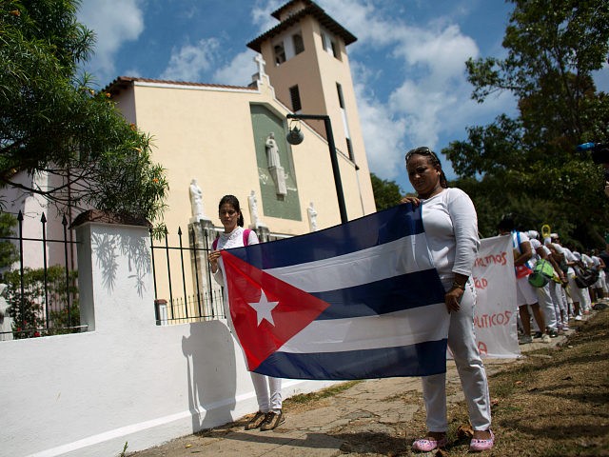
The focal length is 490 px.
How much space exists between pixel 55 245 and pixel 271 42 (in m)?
23.1

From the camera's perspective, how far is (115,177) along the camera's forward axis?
488 centimetres

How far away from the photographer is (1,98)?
12.6 feet

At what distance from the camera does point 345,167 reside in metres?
27.1

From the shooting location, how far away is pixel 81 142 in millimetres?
4543

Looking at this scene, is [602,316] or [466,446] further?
[602,316]

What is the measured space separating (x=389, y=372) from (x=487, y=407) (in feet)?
2.28

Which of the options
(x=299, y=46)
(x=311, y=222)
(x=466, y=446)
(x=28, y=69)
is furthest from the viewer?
(x=299, y=46)

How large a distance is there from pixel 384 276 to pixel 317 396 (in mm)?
2765

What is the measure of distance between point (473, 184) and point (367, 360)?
652 inches

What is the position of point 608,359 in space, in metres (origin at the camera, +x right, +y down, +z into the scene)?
(3.14, 1.35, 5.04)

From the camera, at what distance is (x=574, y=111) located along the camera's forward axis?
11.3 m

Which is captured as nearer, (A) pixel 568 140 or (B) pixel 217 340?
(B) pixel 217 340

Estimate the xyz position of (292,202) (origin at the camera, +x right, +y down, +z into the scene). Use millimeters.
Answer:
(-542, -1193, 22203)

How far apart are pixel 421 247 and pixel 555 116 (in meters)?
10.8

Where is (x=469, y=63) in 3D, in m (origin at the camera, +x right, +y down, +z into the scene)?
(4.16, -4.16, 12.29)

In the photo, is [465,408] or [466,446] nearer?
[466,446]

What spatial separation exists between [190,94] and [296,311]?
1572 cm

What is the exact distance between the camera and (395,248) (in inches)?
139

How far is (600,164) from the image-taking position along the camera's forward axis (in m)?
3.86

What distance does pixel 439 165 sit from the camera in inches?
133

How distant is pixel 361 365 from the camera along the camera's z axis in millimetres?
3668

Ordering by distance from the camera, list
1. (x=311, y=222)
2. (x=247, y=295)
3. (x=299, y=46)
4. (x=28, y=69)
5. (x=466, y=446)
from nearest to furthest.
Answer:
(x=466, y=446), (x=28, y=69), (x=247, y=295), (x=311, y=222), (x=299, y=46)
